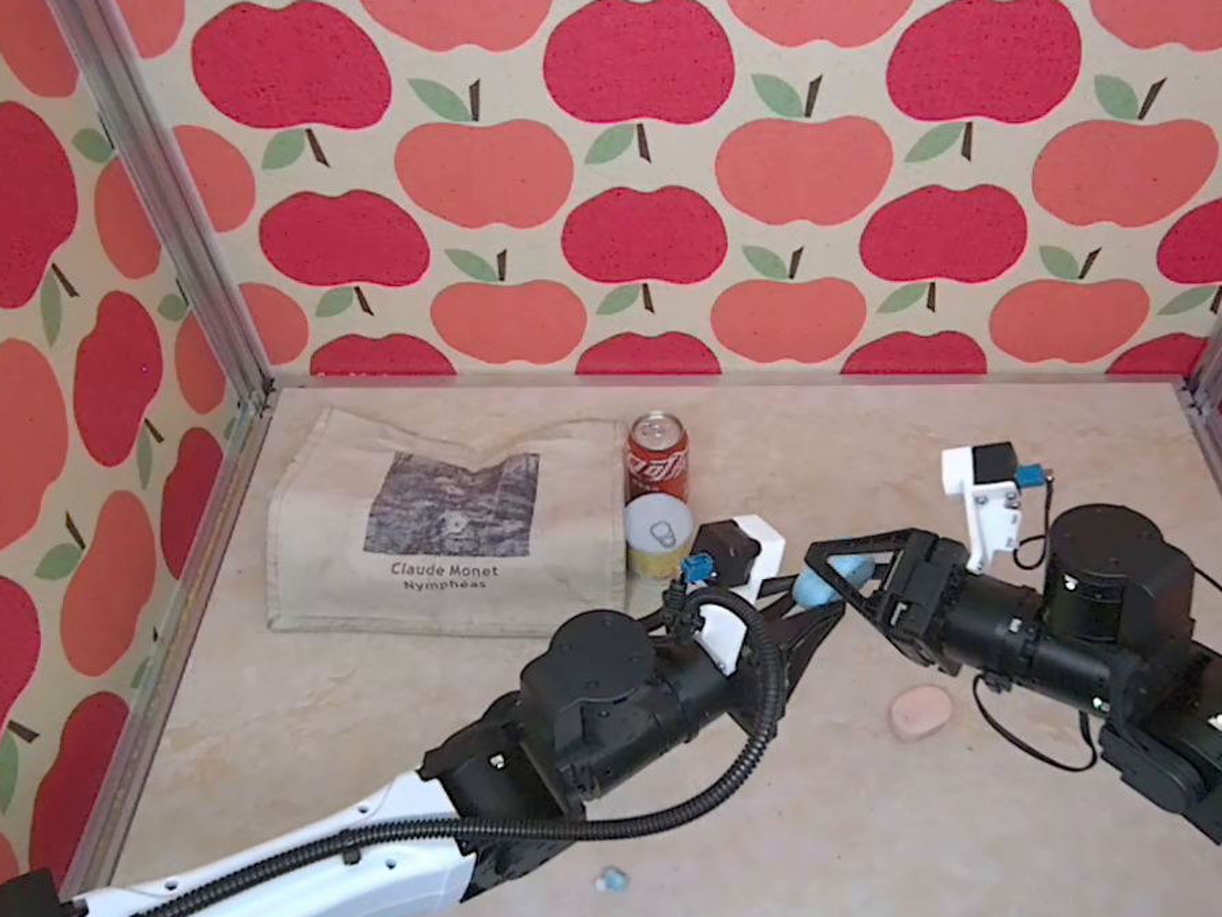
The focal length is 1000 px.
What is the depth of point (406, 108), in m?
1.014
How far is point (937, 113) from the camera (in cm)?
102.1
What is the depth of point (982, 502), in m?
0.643
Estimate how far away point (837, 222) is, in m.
1.121
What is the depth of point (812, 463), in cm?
116.6
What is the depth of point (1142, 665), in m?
0.518
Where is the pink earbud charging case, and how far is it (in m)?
(916, 713), 0.928 m
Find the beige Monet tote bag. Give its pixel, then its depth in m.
(378, 525), 0.993 m
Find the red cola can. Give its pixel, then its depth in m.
(660, 461), 1.030 m
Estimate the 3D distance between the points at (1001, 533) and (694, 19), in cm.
60.0
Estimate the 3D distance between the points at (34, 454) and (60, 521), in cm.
6.8
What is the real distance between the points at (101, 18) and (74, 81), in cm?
6.5
